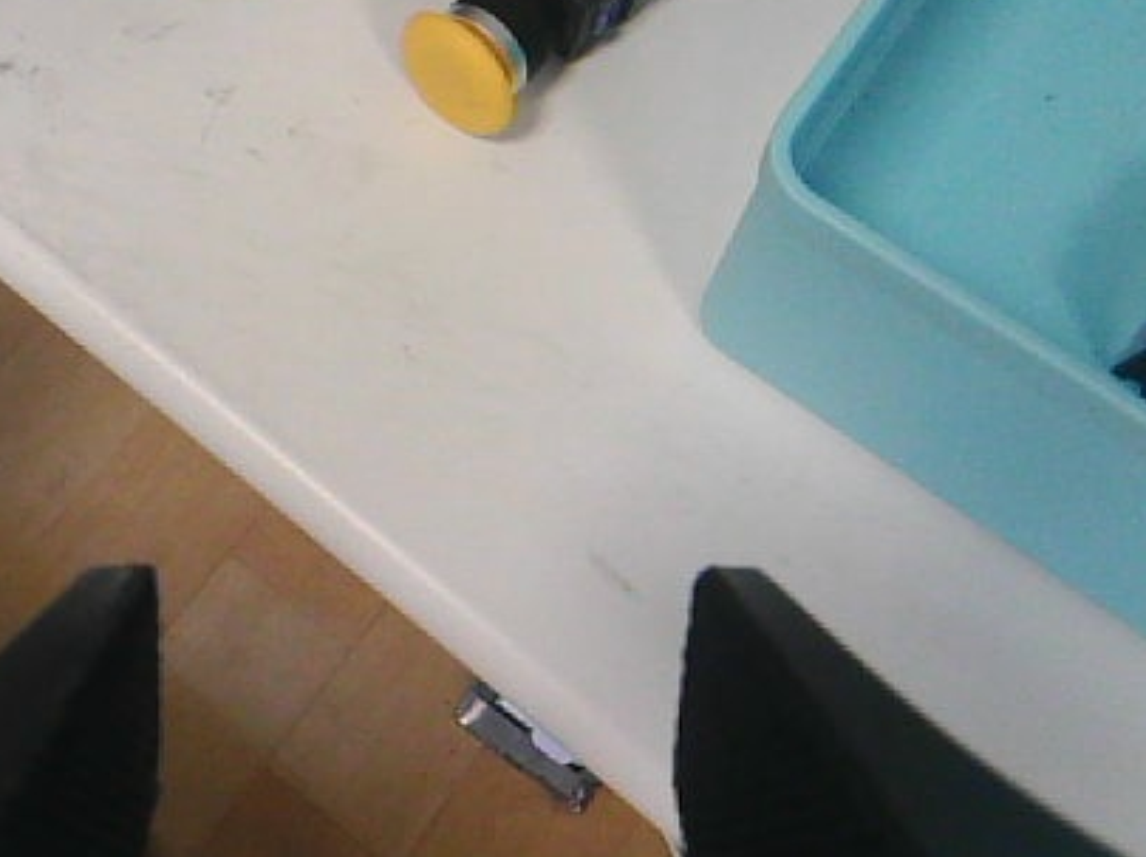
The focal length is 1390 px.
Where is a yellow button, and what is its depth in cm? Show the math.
Position in the image: (462, 69)
Edge pixels: (411, 22), (509, 120)
Size in pixels = √((509 − 411)² + (120 − 22)²) = 139 px
True size ≈ 3.7 cm
Depth = focal length × true size / size in pixels = 1390 × 3.7 / 139 = 37.0 cm
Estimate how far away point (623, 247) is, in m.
0.386
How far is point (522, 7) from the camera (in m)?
0.374
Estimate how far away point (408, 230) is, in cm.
38.3
